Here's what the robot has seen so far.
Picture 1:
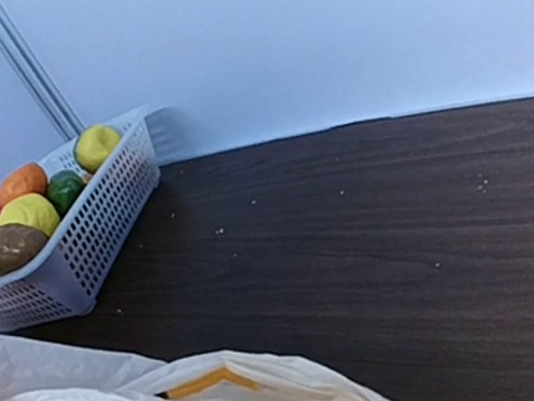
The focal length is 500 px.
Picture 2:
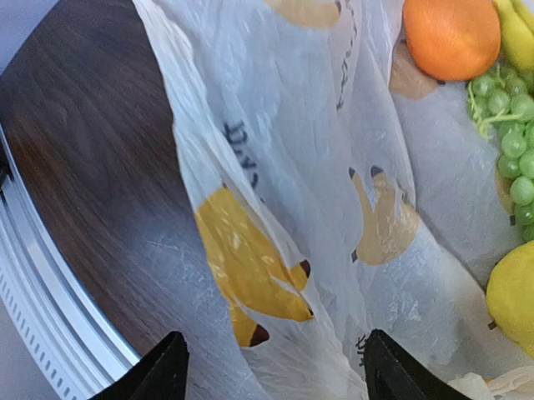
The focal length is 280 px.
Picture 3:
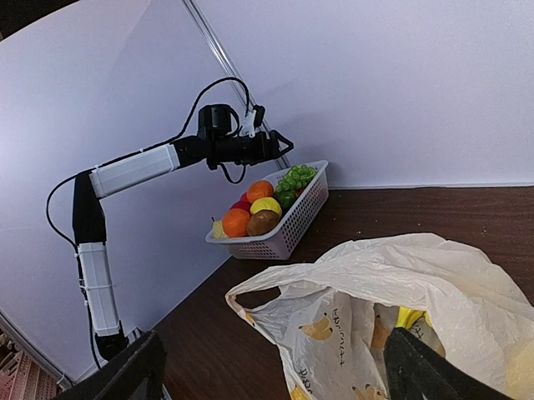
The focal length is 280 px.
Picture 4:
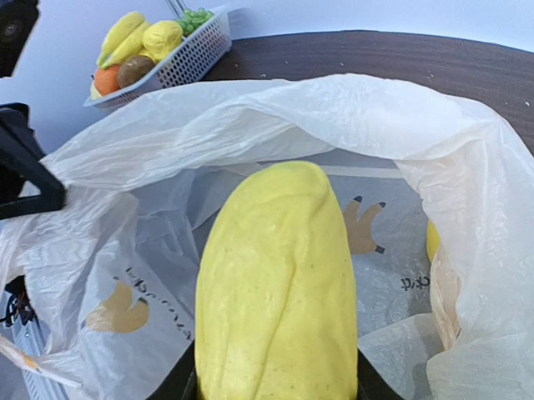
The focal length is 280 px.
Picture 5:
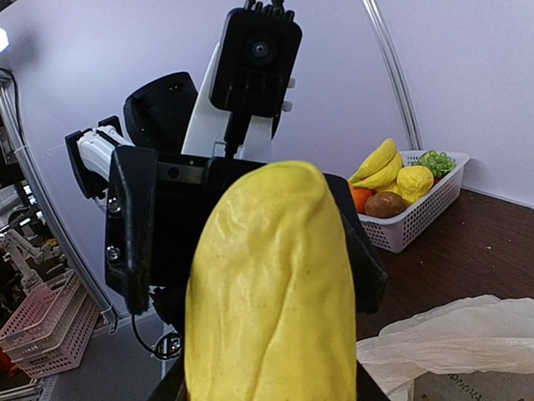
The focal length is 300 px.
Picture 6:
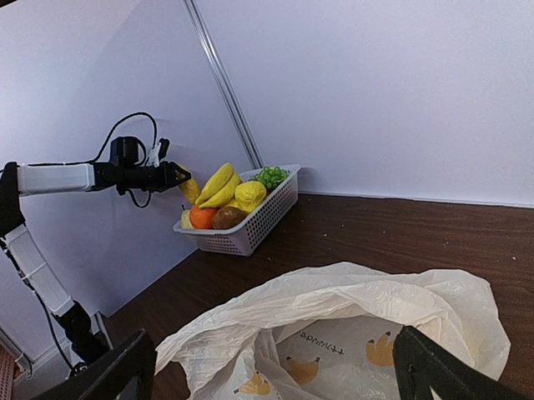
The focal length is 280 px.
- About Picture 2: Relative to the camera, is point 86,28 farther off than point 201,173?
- Yes.
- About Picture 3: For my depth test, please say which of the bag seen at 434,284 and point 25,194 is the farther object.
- Point 25,194.
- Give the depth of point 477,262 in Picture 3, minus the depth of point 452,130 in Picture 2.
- 11.1 centimeters.
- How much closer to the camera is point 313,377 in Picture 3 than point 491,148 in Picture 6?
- 19.3 centimeters.
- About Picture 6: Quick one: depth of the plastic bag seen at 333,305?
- Around 28.7 centimeters.
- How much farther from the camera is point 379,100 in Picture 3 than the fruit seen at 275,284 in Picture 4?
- 54.5 centimeters.
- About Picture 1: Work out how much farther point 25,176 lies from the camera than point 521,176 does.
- Around 20.3 centimeters.
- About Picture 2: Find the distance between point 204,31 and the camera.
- Around 7.6 centimeters.
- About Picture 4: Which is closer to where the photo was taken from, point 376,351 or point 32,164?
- Point 32,164.
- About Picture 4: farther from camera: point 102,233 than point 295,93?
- Yes.
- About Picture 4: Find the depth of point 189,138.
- Around 14.7 centimeters.
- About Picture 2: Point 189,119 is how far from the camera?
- Around 8.2 centimeters.
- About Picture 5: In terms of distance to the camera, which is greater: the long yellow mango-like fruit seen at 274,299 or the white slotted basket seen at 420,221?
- The white slotted basket.
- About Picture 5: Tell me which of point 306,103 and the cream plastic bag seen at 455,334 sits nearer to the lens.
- The cream plastic bag seen at 455,334.
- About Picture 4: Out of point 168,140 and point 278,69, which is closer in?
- Point 168,140.
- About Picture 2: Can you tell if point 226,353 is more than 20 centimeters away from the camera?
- No.
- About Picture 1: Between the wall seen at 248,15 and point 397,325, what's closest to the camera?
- Point 397,325.
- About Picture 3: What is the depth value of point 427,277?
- Around 22.3 centimeters.
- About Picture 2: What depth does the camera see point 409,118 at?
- Around 17.6 centimeters.
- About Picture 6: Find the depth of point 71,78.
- Around 58.7 centimeters.
